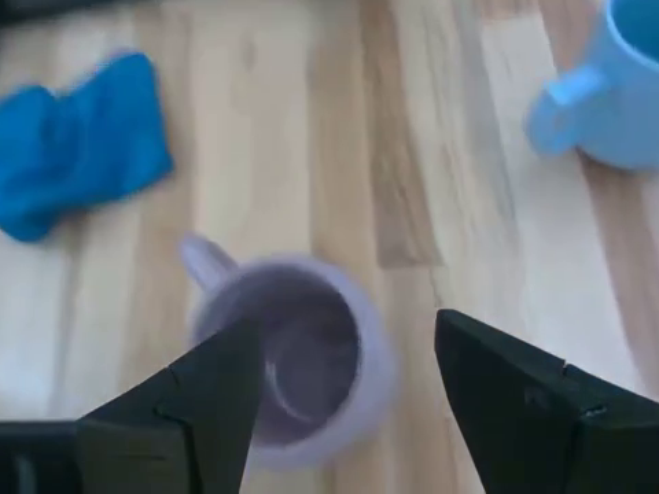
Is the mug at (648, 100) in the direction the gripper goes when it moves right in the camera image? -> Yes.
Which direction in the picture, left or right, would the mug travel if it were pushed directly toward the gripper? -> Left.
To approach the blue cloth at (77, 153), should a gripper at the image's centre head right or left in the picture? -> Left.
